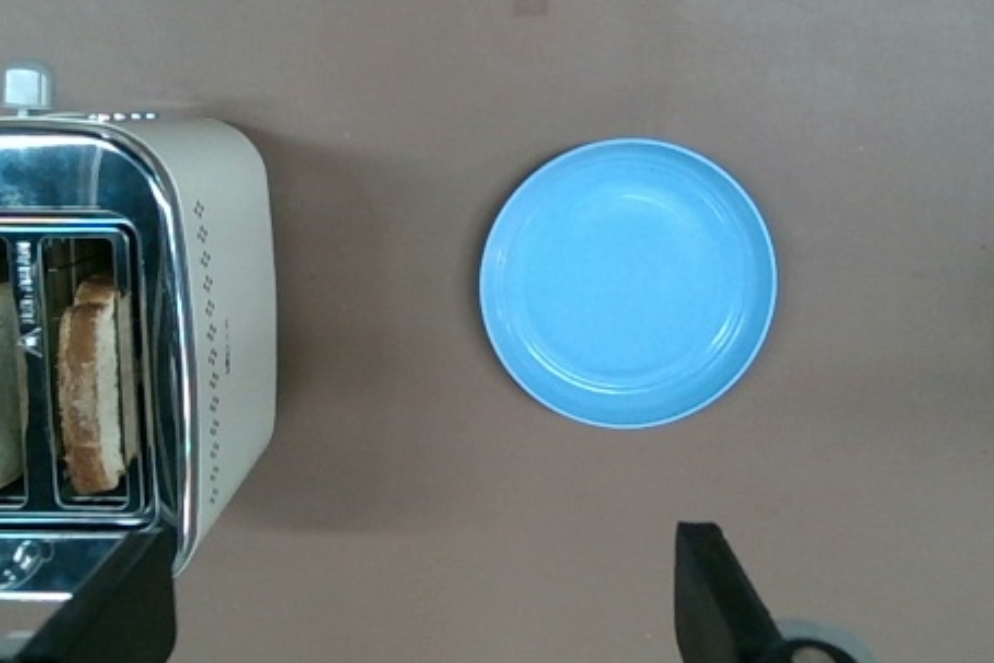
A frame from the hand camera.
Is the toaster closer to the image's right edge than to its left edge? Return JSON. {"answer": "no"}
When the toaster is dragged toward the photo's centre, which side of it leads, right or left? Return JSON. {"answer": "right"}
